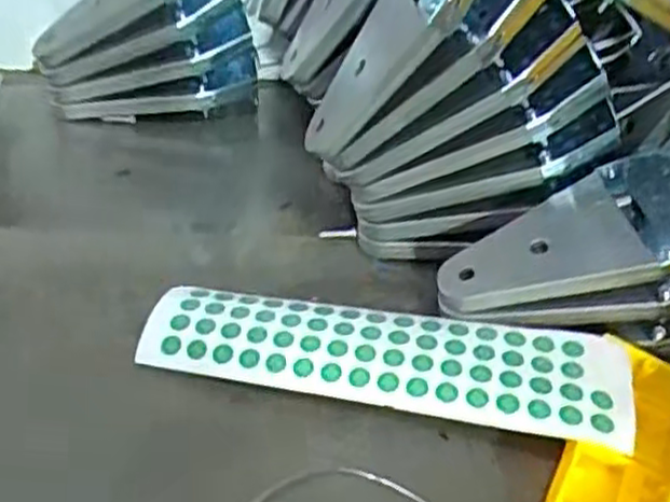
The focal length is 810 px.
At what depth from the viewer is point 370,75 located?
16.07 inches

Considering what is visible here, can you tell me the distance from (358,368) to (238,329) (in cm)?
6.2

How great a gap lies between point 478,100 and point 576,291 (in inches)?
3.96

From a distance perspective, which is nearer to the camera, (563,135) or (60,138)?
(563,135)

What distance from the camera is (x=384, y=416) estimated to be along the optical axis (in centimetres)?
35.7

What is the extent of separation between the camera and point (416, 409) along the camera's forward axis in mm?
357

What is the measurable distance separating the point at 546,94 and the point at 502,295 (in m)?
0.099

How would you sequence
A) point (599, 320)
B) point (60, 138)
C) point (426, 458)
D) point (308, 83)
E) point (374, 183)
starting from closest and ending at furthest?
point (426, 458) < point (599, 320) < point (374, 183) < point (308, 83) < point (60, 138)

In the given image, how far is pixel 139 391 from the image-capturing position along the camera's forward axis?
0.388 m

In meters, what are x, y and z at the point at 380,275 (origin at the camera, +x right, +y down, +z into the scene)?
(0.025, 0.014, 0.453)

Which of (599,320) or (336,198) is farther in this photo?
(336,198)

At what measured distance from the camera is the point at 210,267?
1.431 feet

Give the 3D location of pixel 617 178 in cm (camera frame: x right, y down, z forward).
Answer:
(14.3, -3.7, 41.5)

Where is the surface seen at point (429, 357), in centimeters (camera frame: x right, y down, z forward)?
(4.3, 4.8, 37.1)

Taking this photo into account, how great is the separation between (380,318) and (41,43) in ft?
0.938

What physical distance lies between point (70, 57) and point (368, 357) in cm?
28.5

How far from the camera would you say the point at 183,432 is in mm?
381

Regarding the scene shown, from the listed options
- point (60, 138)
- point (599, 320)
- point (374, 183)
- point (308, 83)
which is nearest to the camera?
point (599, 320)

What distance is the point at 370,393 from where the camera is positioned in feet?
1.185

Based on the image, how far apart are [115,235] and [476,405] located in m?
0.224

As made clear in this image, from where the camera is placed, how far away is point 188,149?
548 mm

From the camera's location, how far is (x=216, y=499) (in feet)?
1.213

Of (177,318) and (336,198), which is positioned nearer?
(177,318)
